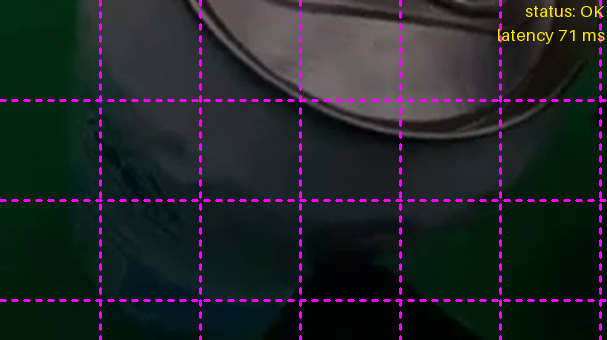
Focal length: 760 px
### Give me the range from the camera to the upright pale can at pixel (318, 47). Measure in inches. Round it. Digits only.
3

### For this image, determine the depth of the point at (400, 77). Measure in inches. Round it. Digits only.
3

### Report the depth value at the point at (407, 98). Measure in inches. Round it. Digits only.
3

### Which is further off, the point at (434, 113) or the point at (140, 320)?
point at (140, 320)

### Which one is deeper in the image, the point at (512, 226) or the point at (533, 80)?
point at (512, 226)

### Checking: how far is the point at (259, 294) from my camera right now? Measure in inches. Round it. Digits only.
5

